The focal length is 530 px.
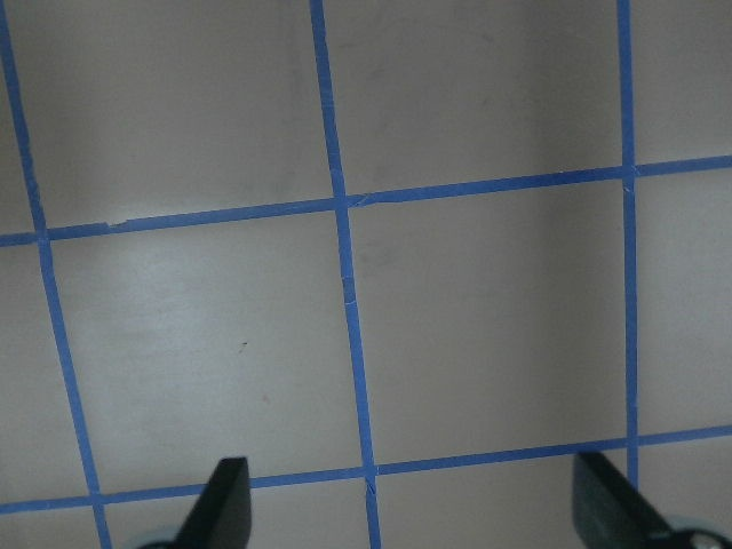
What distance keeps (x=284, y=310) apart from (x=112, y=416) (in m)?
0.179

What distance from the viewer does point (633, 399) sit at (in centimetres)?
47.4

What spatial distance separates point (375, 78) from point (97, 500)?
44.0 cm

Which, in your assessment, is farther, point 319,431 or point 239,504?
point 319,431

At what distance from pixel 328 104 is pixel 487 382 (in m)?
0.271

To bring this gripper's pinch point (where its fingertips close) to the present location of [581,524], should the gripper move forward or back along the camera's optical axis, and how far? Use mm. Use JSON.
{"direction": "back", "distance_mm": 20}

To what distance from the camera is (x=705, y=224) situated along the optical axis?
0.449 meters

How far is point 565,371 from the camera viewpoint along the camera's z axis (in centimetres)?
46.8

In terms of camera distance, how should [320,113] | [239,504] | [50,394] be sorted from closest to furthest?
1. [239,504]
2. [320,113]
3. [50,394]

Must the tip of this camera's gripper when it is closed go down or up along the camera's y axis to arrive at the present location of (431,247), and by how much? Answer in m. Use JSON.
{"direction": "up", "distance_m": 0.080}

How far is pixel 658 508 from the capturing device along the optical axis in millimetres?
492

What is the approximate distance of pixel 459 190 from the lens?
43.9cm

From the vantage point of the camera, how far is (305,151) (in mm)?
431

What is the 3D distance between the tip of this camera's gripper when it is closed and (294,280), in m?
0.302

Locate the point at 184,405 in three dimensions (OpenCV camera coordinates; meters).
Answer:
(-0.160, 0.114, 0.464)

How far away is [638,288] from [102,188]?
456mm

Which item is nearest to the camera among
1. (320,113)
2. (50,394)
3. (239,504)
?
(239,504)

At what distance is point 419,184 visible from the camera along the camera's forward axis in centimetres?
43.7

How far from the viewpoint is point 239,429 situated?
0.470 meters

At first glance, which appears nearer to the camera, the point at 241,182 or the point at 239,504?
the point at 239,504

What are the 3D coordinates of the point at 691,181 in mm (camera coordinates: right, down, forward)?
(269, -78, 442)

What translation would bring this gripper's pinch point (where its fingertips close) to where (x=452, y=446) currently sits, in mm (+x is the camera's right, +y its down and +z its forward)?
(63, 97, 317)

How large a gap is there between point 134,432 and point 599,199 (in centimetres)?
44.7

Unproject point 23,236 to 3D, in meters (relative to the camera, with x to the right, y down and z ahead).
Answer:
(-0.283, -0.032, 0.435)

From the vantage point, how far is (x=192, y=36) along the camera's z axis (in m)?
0.414

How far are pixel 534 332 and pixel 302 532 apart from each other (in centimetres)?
27.8

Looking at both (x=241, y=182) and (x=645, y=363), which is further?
(x=645, y=363)
